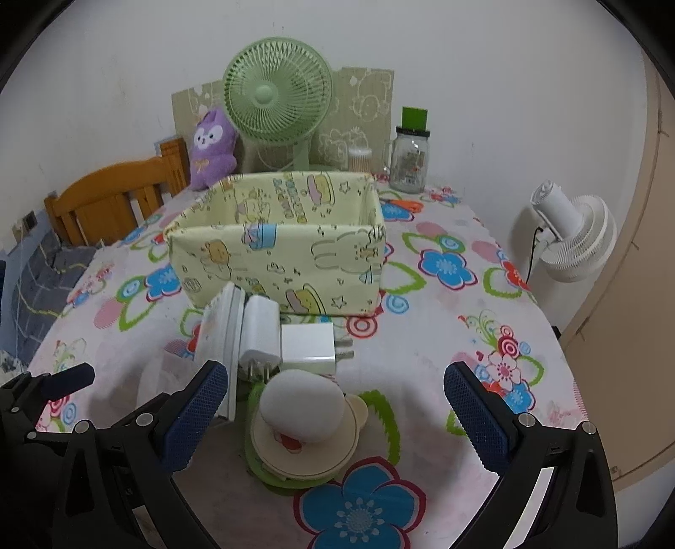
Q: How far is the cream dish at [322, 457] from where the picture was taken, in m?
A: 0.138
Q: Tell me if the yellow fabric box at [278, 249] is nearer to the camera than 0.096 meters. (Y/N)
A: N
Q: Which has more distance from the camera: the floral cloth at [415, 373] or the purple plush toy at [210, 145]?
A: purple plush toy
Q: What's the depth to the surface at [488, 479], in m?
A: 0.127
Q: depth from camera for the green fan at [276, 91]
Give it in m.
A: 0.323
